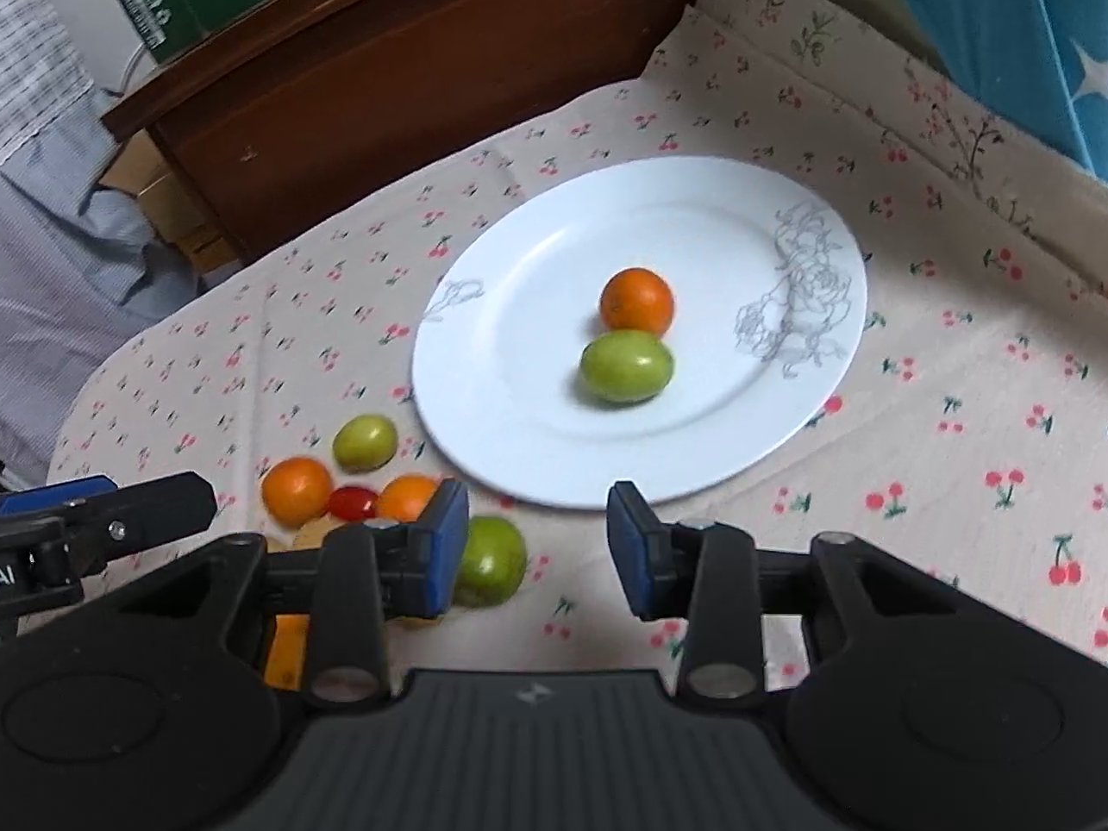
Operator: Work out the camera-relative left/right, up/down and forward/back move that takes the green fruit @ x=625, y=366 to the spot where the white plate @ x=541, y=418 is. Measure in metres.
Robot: 0.031 meters to the left, 0.022 meters down, 0.022 meters forward.
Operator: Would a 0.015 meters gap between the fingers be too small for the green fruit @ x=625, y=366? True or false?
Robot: True.
